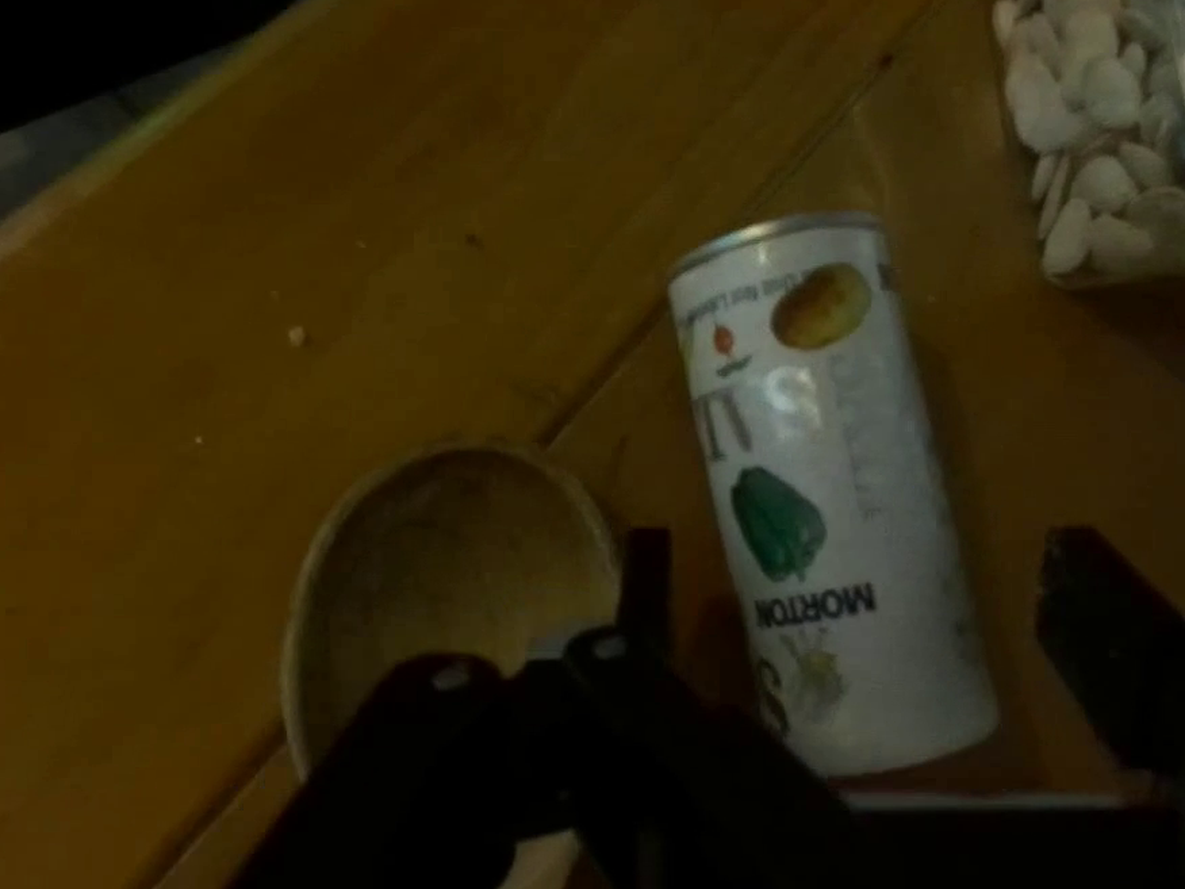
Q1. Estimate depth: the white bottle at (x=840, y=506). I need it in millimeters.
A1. 156 millimeters

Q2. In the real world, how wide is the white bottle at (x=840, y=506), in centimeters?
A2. 3.8 centimeters

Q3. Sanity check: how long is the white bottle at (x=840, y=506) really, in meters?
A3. 0.089 meters

